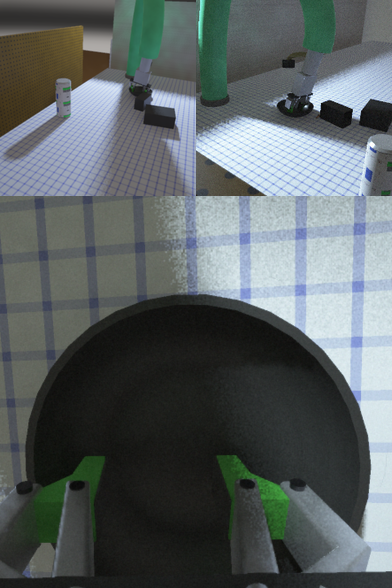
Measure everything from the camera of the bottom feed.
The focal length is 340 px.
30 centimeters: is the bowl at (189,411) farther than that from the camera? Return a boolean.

False

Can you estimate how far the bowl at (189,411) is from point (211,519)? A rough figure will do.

Roughly 4 centimeters

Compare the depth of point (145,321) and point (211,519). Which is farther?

Point (211,519)

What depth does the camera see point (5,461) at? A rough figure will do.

Roughly 14 centimeters

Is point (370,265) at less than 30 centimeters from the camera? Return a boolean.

True

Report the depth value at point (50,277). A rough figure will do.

Roughly 13 centimeters

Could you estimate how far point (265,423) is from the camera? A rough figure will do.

Roughly 13 centimeters

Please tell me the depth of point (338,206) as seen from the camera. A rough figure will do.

Roughly 12 centimeters

